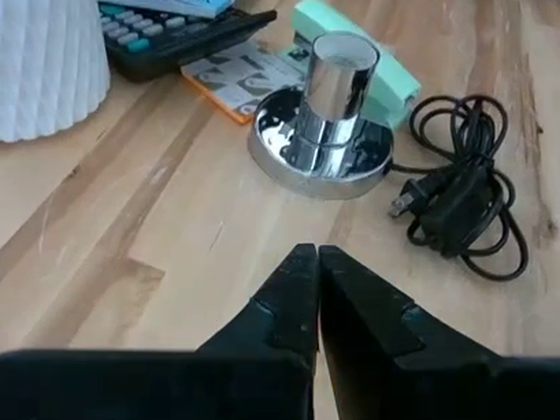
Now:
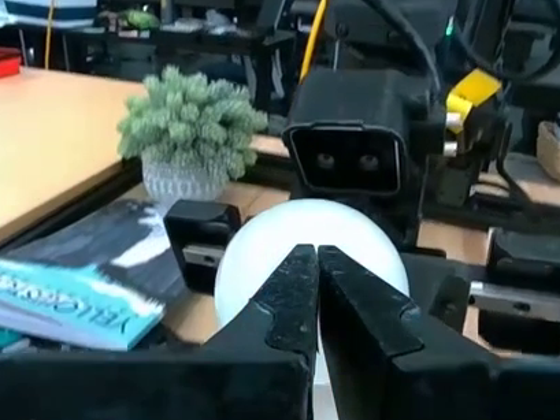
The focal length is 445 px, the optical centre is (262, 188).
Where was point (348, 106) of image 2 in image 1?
out of view
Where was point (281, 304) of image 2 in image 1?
on the gripper
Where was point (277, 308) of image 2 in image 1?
on the gripper
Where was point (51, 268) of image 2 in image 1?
out of view
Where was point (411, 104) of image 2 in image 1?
out of view
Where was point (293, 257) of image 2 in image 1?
on the gripper
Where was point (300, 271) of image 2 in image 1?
on the gripper
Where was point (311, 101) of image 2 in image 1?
moved
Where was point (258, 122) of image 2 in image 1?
out of view
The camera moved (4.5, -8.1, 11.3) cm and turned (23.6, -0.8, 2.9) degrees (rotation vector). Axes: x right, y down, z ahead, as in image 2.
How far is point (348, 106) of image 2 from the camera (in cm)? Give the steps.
Match in image 1: out of view, so can't triangulate
Estimated depth ≈ 16.7 cm
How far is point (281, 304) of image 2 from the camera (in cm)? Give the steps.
Match in image 1: it moves with the camera, so can't triangulate
Estimated depth ≈ 7.2 cm
